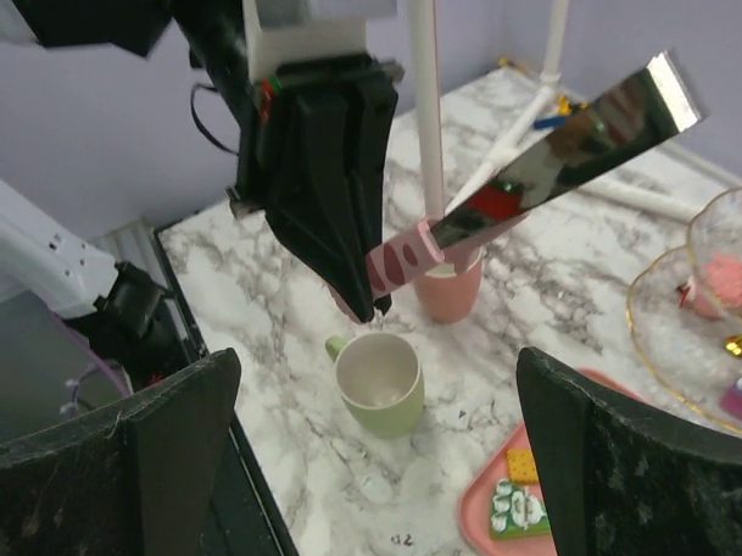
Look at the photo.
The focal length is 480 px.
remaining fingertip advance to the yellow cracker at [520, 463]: 9.2 centimeters.
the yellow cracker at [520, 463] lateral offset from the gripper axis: Right 12.9 centimeters.
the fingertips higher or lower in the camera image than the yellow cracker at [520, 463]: Higher.
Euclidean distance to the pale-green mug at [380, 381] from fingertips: 37.3 centimeters.
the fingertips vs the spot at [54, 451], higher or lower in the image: Higher.
